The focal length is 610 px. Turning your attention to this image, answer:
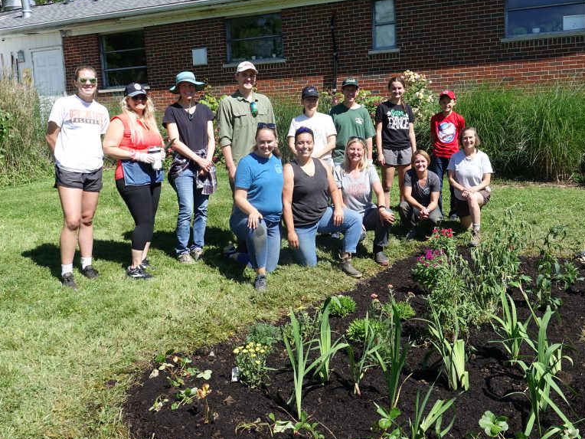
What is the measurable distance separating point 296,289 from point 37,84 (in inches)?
619

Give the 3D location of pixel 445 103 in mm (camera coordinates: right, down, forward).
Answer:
(1726, -1306, 6850)

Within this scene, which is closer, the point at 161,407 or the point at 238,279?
the point at 161,407

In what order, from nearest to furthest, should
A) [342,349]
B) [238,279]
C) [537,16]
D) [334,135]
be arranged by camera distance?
[342,349]
[238,279]
[334,135]
[537,16]

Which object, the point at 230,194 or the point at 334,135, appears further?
the point at 230,194

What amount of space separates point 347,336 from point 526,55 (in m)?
10.1

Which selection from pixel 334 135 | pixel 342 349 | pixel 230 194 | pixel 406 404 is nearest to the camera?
pixel 406 404

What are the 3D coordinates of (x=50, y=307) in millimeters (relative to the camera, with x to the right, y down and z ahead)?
(-1751, 639, 4512)

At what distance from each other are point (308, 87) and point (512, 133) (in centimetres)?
441

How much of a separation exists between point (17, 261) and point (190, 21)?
435 inches

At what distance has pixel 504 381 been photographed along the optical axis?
323 centimetres

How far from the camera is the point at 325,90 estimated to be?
548 inches

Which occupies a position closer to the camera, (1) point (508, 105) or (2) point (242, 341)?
(2) point (242, 341)

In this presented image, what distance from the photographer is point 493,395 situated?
310 centimetres

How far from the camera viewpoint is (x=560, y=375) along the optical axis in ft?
10.7

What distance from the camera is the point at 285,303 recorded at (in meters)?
4.65

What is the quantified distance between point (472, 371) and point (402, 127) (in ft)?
12.6

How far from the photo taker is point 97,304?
4560mm

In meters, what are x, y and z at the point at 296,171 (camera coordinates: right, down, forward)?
(0.04, -0.41, 5.26)

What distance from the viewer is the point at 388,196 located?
20.5ft

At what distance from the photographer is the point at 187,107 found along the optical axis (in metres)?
5.55

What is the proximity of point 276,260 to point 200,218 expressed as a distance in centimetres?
97

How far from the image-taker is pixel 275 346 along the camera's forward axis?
374 cm
